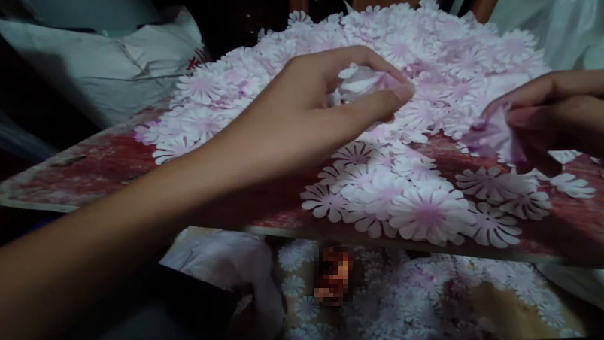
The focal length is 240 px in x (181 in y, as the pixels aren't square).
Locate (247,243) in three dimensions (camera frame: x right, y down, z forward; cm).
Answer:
(-13.3, 24.7, 60.4)

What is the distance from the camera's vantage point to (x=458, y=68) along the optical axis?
329 mm

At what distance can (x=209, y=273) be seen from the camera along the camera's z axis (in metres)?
0.60

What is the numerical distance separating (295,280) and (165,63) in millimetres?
669

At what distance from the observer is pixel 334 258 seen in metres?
0.59

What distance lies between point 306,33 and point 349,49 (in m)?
0.37

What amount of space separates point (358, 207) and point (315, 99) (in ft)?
0.43

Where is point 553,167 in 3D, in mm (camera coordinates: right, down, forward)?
(150, -3, 120)

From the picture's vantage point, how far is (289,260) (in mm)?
613

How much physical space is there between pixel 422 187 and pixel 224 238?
607mm

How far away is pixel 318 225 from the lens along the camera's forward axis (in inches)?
7.85

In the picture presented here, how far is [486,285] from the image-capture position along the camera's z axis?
0.51 meters

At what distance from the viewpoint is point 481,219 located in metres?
0.18

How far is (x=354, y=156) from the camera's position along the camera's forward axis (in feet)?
0.89

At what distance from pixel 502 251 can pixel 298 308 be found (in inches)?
20.46

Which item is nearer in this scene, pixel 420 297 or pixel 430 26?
pixel 430 26

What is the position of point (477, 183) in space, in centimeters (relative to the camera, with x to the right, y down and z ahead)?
(18.0, 1.8, 21.7)

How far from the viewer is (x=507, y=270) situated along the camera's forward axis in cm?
52.1

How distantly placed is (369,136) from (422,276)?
1.667ft
